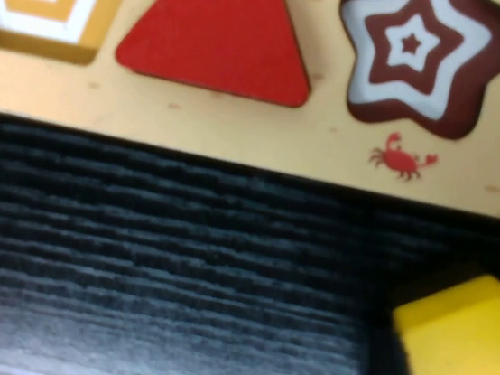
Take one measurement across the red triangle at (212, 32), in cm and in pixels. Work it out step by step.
Real size ≈ 2.9 cm
Edge pixels: (141, 18), (299, 51)
Apparent size = √((299 - 141)² + (51 - 18)²) = 161 px
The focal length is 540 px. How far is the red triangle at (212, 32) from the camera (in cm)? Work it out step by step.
Depth = focal length × real size / apparent size = 540 × 2.9 / 161 = 9.7 cm
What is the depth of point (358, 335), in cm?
12.1
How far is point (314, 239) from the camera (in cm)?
11.6
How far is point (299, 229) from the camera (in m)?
0.116
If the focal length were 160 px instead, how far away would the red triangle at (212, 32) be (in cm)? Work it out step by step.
Depth = focal length × real size / apparent size = 160 × 2.9 / 161 = 2.9 cm
